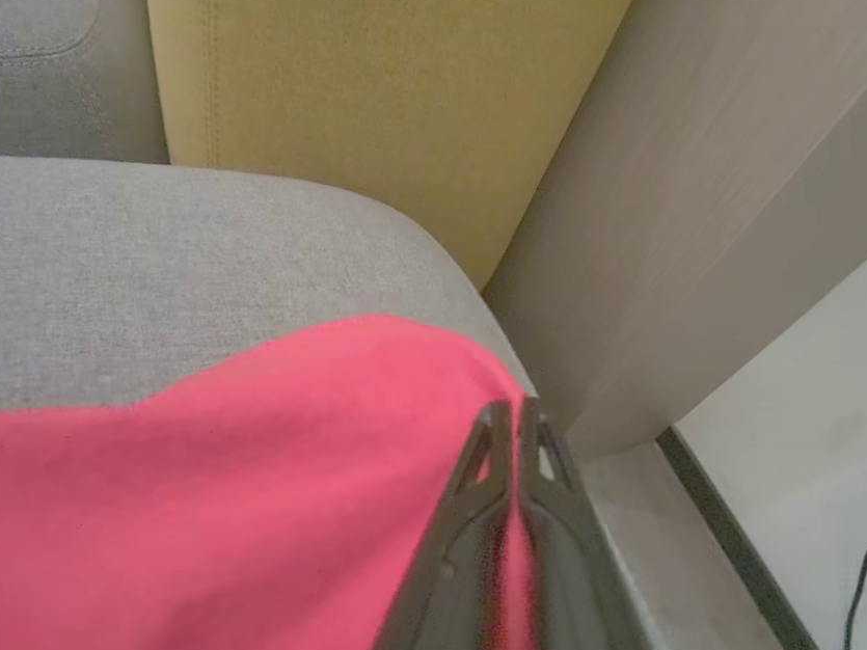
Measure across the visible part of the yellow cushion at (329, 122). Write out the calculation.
Actual size: about 30.9 cm
Opposite edges: (165, 122), (568, 122)
Size in pixels = 568 - 165 = 403 px
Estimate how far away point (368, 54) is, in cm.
32.1
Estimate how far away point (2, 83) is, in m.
0.311
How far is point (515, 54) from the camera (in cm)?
35.9
